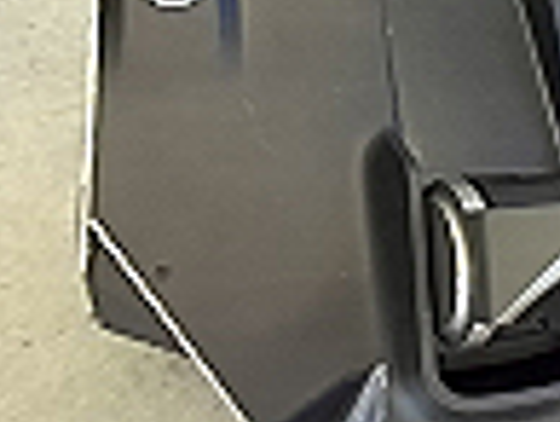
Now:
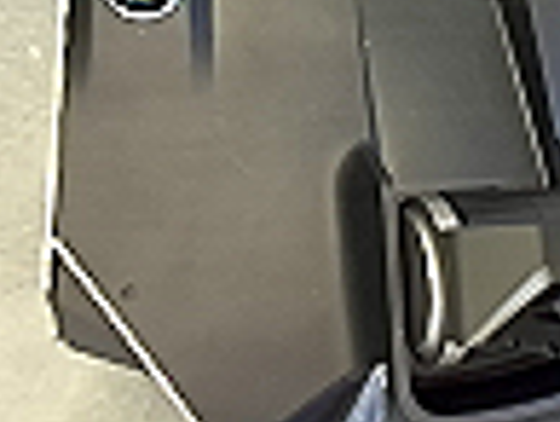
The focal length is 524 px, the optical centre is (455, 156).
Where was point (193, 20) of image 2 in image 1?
[222, 7]
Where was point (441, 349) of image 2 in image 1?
[469, 329]
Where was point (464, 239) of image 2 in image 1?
[492, 221]
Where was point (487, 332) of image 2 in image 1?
[516, 311]
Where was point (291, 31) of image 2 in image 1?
[317, 18]
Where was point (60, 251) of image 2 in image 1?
[95, 228]
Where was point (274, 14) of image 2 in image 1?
[300, 1]
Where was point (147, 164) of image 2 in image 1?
[179, 148]
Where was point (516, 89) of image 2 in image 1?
[539, 84]
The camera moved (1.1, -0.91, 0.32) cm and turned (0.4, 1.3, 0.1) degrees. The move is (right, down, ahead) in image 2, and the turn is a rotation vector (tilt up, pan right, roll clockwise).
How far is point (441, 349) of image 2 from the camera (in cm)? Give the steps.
Same point in image 1: (469, 329)
Lens distortion: small
With the camera's turn undone = (469, 329) rotated by (-0.4, -1.3, -0.1) degrees = (457, 333)
Parallax in x = 457 - 441 = 16 px
Pixels from centre = 457 - 455 = 2 px
Depth = (focal length * move right - pixels from centre * move ahead) / parallax = (524 * 1.1 - 2 * 0.32) / 16 = (576.4 - 0.64) / 16 = 575.76 / 16 = 36.0 cm
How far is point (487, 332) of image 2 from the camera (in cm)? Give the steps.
Same point in image 1: (516, 311)
Lens distortion: small
With the camera's turn undone = (516, 311) rotated by (-0.4, -1.3, -0.1) degrees = (504, 315)
Parallax in x = 504 - 487 = 17 px
Pixels from centre = 504 - 455 = 49 px
Depth = (focal length * move right - pixels from centre * move ahead) / parallax = (524 * 1.1 - 49 * 0.32) / 17 = (576.4 - 15.68) / 17 = 560.72 / 17 = 33.0 cm
